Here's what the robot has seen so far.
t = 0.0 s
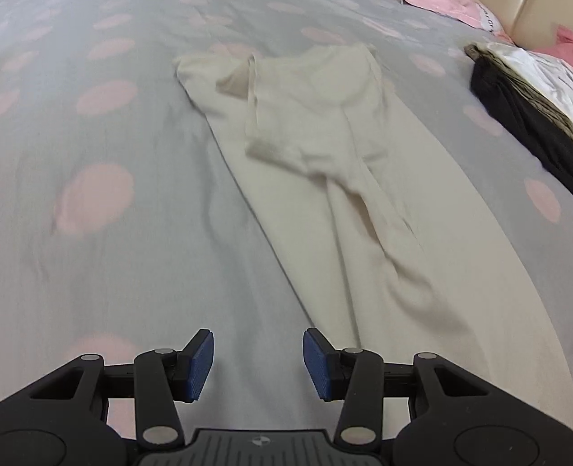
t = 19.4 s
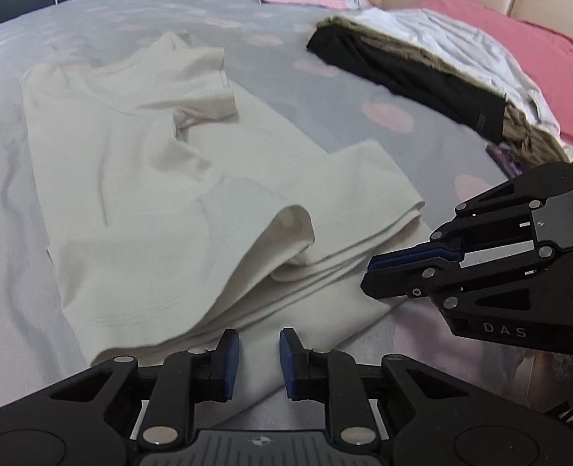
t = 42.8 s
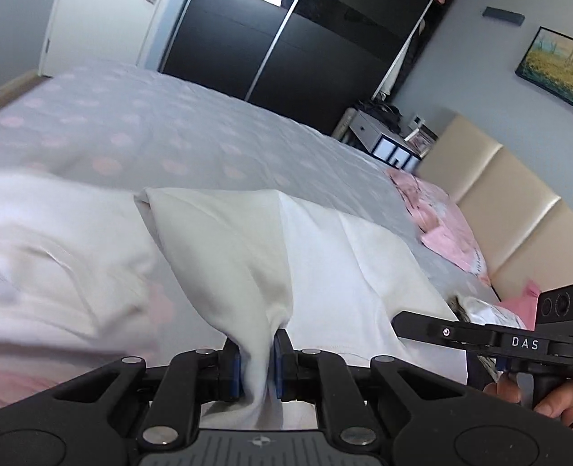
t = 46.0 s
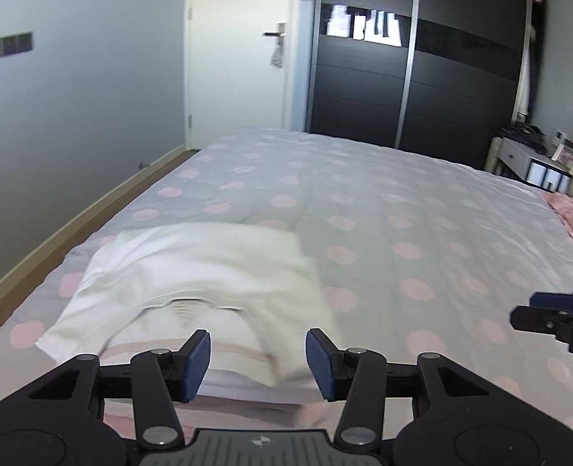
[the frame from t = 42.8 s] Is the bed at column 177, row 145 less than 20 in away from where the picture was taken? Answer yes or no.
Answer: No.
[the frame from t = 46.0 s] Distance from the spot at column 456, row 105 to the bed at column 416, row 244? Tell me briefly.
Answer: 73.8 in
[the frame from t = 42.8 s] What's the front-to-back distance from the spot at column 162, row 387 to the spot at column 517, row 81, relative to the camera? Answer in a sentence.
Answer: The spot at column 517, row 81 is farther by 54.4 in.
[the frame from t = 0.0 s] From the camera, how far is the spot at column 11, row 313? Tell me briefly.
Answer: Roughly 6.9 in.
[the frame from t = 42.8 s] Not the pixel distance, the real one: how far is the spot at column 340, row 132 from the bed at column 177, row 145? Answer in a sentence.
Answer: They're about 69.8 in apart.
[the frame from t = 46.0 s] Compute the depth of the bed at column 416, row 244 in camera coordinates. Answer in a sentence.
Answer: That's 31.3 in.
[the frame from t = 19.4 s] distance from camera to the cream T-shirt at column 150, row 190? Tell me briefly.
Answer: 8.9 in.
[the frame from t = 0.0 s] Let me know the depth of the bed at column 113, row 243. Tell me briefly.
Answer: Somewhere near 8.6 in.
